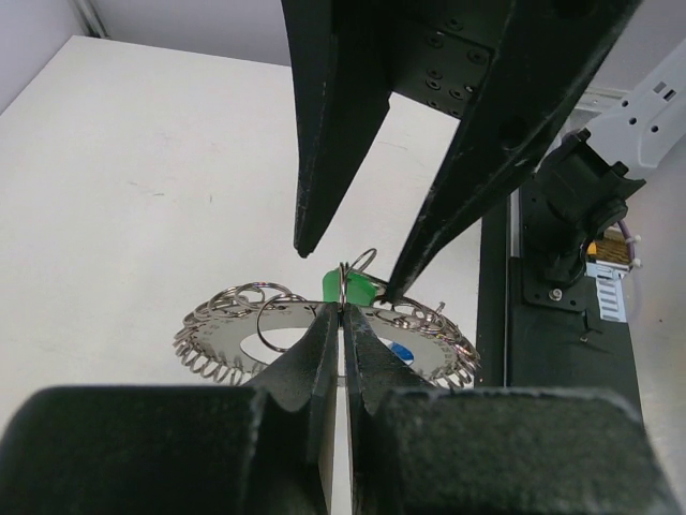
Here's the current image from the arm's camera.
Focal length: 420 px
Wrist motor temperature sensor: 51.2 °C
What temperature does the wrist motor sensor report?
51.2 °C
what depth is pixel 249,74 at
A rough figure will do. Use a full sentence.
The image puts pixel 249,74 at a depth of 0.67 meters.
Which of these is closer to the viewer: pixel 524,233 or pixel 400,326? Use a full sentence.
Of the two, pixel 524,233 and pixel 400,326, the one nearest the camera is pixel 400,326.
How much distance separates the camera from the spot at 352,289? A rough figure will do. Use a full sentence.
Relative to the camera, the spot at 352,289 sits at a depth of 0.18 meters.
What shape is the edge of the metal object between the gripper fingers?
Its edge is rounded, with small wire coils running along it.
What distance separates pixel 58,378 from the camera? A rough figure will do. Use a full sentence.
The camera sees pixel 58,378 at a depth of 0.42 meters.
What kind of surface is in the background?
A plain white surface
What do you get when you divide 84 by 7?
Dividing 84 by 7 gives 12.
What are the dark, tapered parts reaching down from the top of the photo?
Gripper fingers
